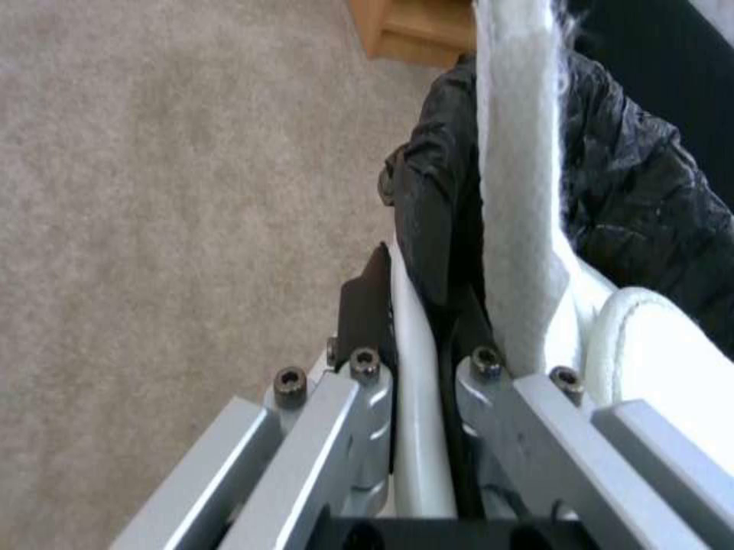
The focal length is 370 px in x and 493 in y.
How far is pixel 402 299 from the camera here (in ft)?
0.380

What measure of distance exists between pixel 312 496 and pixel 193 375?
0.410 m

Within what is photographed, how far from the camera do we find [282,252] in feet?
1.750

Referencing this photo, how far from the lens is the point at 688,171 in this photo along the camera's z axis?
0.171 meters

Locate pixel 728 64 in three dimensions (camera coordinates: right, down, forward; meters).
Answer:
(0.590, -0.257, 0.599)

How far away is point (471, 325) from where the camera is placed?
0.348ft

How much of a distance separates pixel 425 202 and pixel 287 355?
1.245ft

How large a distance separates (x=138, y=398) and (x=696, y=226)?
471mm

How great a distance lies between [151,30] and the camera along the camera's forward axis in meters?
0.632

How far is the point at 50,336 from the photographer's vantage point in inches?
15.35

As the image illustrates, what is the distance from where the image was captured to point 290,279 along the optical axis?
0.520 m

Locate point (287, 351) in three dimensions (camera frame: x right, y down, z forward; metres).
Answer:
(-0.100, 0.074, 0.474)

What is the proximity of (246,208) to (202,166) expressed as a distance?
0.082 metres

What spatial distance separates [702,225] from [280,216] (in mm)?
484

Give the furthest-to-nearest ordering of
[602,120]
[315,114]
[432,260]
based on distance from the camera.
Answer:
[315,114] → [602,120] → [432,260]

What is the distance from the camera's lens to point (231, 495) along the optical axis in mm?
69

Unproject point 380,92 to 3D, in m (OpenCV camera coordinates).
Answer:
(0.031, -0.292, 0.789)

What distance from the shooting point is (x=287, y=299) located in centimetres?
50.4

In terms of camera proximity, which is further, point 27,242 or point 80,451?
point 27,242

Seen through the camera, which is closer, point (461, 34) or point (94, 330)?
point (94, 330)

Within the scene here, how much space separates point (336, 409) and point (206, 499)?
2.7 cm

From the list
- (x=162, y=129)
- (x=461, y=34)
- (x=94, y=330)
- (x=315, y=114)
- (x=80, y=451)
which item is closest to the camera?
(x=80, y=451)
